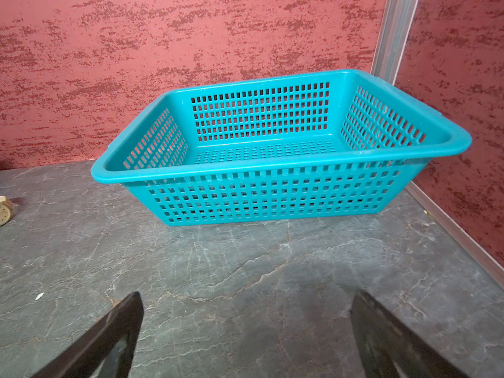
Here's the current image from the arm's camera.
The longest side of the teal basket is approximately 13.5 inches.
The z-distance from the camera to the teal basket is 15.4 inches.
